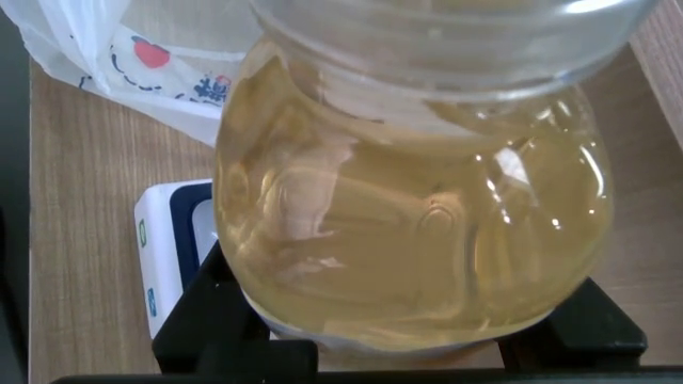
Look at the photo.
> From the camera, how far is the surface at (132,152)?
Close to 276 mm.
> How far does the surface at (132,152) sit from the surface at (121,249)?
Close to 78 mm.
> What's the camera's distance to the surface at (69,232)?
It's 239 mm away.
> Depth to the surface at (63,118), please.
256 mm, roughly.
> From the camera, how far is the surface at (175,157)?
291 mm or so.
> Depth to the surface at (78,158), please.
It's roughly 255 mm from the lens.
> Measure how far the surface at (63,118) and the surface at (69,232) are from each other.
86 mm or so.
